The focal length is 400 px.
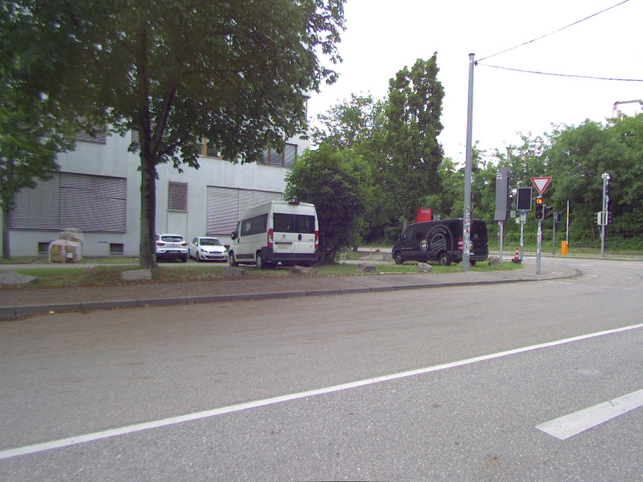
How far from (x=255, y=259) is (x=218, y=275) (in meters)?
2.98

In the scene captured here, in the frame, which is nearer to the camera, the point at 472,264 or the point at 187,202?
the point at 472,264

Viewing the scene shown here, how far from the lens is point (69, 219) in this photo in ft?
82.5

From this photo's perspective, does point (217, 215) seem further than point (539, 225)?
No

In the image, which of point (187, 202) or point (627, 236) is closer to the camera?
point (187, 202)

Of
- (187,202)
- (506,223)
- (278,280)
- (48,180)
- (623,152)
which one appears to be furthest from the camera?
(506,223)

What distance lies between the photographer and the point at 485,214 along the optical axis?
49980 mm

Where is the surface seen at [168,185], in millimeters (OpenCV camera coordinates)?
(-10408, -3616, 27692)

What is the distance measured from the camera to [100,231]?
25796 millimetres

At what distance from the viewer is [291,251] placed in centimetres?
1442

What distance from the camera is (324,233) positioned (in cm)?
1881

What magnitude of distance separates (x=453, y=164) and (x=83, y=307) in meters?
59.2

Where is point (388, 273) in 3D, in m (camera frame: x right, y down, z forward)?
(2.41, 1.12, 13.99)

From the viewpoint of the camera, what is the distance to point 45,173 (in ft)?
71.7

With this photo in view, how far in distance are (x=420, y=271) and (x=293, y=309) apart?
26.4 ft

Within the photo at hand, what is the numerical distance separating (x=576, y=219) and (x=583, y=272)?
2959 centimetres

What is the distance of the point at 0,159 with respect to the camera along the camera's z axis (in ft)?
68.7

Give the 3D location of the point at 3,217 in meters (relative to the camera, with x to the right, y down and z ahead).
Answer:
(-15.82, -1.13, 20.78)

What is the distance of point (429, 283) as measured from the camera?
491 inches

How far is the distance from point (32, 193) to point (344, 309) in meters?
23.9

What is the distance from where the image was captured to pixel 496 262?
1868cm

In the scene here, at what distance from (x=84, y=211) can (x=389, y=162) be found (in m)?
20.0

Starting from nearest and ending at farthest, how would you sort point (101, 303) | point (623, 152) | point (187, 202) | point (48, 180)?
1. point (101, 303)
2. point (48, 180)
3. point (187, 202)
4. point (623, 152)
